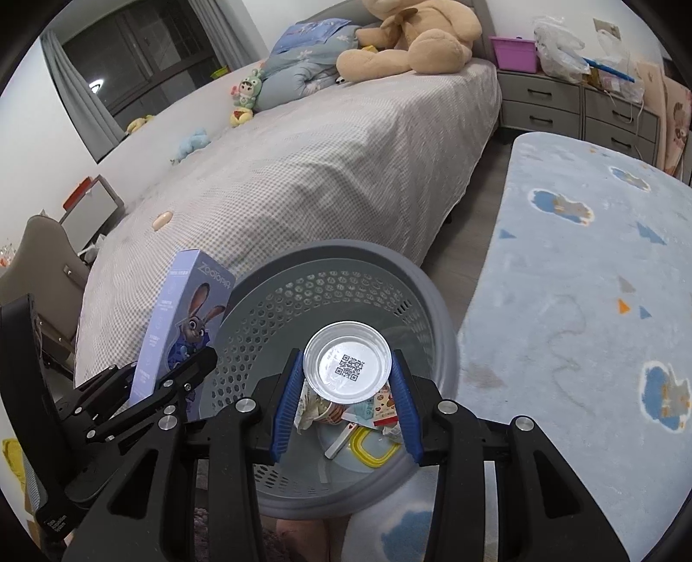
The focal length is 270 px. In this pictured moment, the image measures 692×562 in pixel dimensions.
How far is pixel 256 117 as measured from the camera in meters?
1.17

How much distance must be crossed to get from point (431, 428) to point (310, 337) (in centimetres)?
31.4

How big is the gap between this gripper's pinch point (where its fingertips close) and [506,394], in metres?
0.12

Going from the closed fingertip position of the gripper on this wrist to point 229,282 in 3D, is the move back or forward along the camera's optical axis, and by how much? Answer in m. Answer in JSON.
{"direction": "forward", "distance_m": 0.053}

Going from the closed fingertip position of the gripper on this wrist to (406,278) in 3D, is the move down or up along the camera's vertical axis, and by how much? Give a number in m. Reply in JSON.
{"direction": "up", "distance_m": 0.046}

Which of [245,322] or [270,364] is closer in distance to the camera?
[245,322]

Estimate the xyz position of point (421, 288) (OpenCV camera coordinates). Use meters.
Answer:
(0.058, -0.001, 0.200)

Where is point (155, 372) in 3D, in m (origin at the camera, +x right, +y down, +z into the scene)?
(-0.119, 0.052, 0.128)

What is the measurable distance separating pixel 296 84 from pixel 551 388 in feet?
4.93

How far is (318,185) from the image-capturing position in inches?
15.05

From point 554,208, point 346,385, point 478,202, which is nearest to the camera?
point 346,385

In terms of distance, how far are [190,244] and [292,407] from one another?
308mm

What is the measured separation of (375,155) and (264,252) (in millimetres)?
269

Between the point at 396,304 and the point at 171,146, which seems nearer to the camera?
the point at 396,304

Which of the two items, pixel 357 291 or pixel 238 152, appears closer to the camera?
pixel 357 291

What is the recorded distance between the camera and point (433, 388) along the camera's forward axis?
0.297 feet

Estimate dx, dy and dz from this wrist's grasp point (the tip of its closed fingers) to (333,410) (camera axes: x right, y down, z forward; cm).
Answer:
(-2.0, 14.2, 23.5)

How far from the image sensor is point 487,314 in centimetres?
18.9

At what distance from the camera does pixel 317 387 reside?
0.390 ft

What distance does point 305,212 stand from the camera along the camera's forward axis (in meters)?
0.38

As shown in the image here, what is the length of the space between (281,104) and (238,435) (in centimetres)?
160.6

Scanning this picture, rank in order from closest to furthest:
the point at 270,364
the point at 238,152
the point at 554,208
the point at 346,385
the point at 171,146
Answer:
the point at 346,385 → the point at 554,208 → the point at 270,364 → the point at 238,152 → the point at 171,146

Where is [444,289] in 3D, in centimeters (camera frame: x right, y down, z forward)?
(27.9, 0.1, 72.1)

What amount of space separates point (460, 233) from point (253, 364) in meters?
0.77

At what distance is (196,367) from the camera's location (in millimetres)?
145

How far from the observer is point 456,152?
2.208ft

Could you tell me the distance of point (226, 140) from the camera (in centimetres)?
92.1
